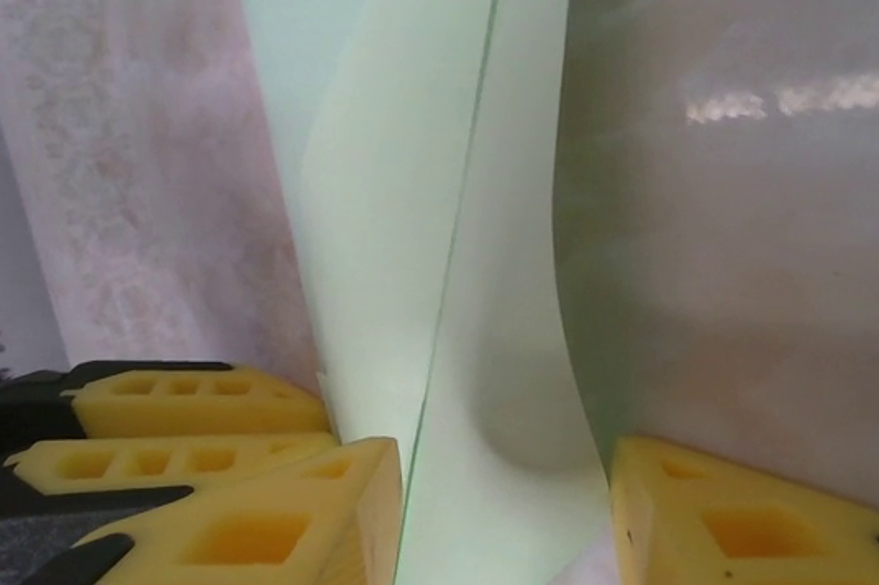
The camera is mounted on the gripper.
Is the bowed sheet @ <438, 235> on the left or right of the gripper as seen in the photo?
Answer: Left
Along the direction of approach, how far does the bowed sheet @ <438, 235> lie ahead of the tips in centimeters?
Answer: 3.2 centimeters
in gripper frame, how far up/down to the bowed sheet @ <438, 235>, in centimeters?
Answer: Up: 2.2 centimeters
